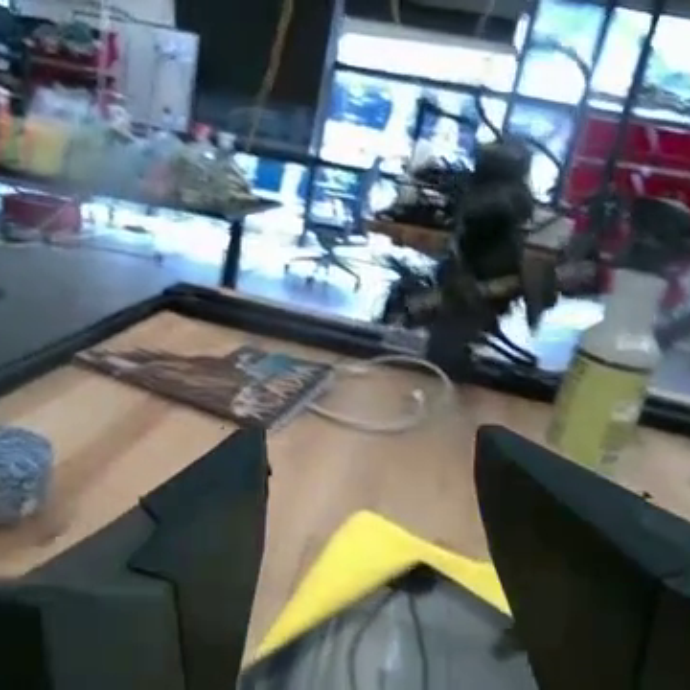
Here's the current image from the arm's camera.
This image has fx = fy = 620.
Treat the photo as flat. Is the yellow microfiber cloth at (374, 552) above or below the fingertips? below
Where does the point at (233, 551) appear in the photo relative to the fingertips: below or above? below
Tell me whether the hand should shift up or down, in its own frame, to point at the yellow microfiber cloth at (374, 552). down
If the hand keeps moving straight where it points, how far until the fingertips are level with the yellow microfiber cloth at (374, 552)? approx. 21.1 cm
